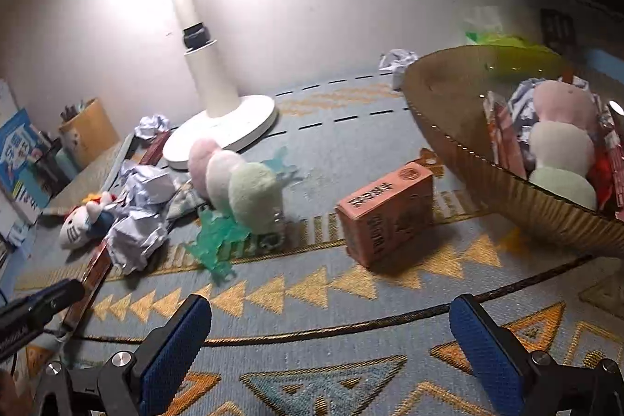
Q: Need the orange carton's length. Report lengths in centimetres. Return JSON.
A: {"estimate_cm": 5.9}
Q: Of the orange carton and the gold ribbed basket, which lies nearer to the camera? Return JSON.
A: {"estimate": "orange carton"}
